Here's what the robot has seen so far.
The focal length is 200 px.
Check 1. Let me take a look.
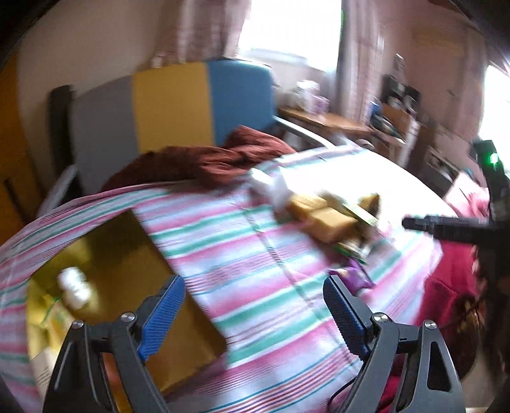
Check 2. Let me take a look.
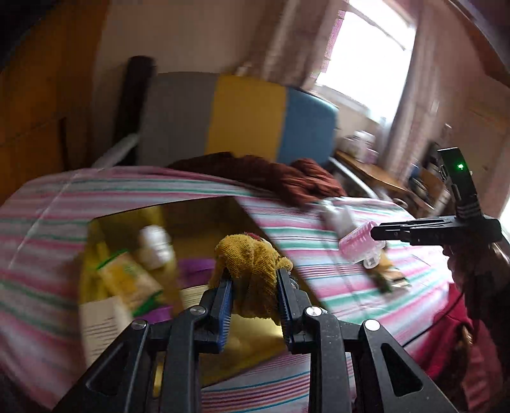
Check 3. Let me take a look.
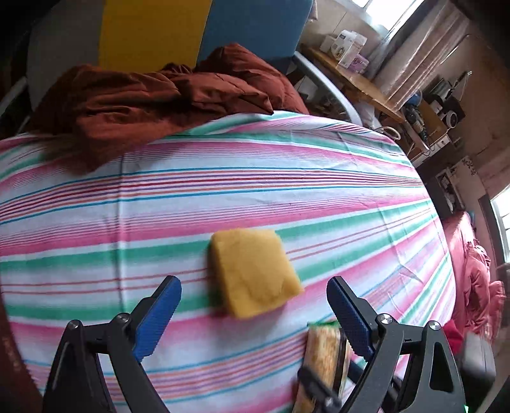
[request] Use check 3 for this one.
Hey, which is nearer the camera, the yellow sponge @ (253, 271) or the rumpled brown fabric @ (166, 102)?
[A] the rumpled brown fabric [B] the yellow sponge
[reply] B
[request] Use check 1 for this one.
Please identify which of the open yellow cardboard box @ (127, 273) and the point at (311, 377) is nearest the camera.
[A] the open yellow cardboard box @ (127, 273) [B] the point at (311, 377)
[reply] B
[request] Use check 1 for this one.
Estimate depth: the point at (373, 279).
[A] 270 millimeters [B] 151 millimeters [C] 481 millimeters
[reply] A
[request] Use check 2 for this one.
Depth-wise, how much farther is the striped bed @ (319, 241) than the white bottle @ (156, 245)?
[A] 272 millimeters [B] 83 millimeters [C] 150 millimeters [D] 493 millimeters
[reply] C
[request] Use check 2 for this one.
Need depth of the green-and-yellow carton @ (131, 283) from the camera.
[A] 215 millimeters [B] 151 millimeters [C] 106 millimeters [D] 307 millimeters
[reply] A
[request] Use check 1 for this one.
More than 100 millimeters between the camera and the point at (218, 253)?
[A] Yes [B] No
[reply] A
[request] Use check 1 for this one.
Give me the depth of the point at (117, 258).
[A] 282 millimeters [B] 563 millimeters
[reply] A
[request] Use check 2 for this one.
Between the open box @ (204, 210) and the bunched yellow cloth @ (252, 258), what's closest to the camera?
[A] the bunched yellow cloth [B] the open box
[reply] A
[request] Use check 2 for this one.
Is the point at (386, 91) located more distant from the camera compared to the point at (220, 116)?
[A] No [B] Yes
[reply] B
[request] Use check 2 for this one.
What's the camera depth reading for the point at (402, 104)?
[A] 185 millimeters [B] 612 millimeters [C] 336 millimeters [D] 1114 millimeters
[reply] D
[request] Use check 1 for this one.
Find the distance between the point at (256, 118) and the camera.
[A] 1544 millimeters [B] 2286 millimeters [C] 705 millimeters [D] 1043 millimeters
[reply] D
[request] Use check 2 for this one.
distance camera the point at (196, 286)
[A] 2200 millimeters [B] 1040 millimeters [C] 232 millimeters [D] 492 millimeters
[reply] C
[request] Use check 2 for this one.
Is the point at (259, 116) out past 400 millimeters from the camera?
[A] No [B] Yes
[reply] B
